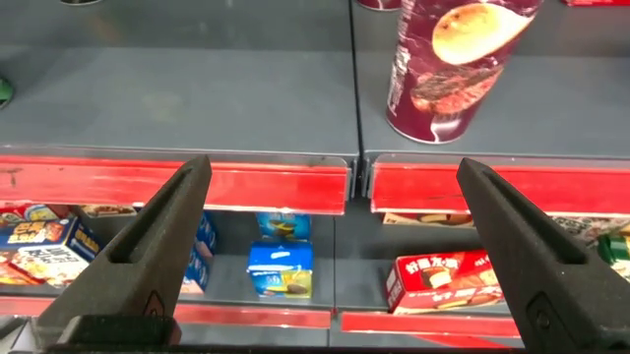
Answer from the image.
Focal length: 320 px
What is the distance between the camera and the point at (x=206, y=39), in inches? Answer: ~13.3 inches.
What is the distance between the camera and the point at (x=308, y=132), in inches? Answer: ~10.3 inches.
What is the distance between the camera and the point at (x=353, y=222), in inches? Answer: ~26.2 inches.
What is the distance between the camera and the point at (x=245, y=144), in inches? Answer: ~10.0 inches.
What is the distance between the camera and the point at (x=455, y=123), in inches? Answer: ~9.0 inches.
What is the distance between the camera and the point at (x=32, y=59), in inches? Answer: ~12.7 inches.
